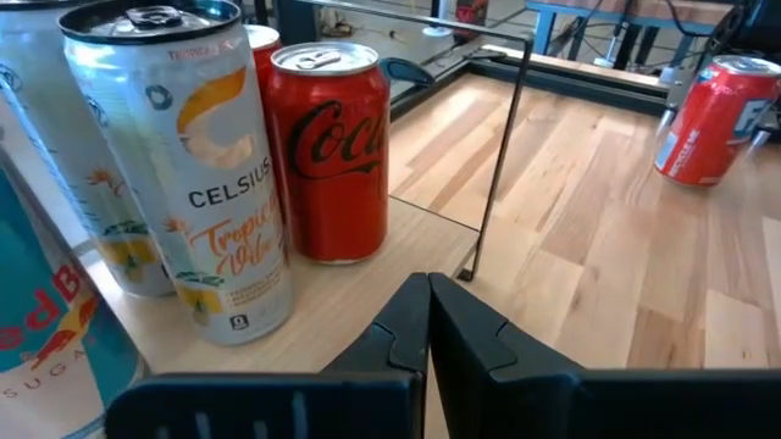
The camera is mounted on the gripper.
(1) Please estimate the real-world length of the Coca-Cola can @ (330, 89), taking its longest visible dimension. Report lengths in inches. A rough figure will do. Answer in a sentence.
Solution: The real-world length of the Coca-Cola can @ (330, 89) comes to approximately 5 inches.
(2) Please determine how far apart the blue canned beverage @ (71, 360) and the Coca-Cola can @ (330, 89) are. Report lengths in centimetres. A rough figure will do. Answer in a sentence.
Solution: The estimated distance from the Coca-Cola can @ (330, 89) to the blue canned beverage @ (71, 360) is 15 centimetres.
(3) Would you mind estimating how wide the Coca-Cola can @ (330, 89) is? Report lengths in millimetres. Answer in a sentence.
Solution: Side to side, the width of the Coca-Cola can @ (330, 89) is about 58 millimetres.
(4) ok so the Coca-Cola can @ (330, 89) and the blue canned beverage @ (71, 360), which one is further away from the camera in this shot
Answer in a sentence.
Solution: Seen from the camera, of the Coca-Cola can @ (330, 89) and the blue canned beverage @ (71, 360) the further one is the Coca-Cola can.
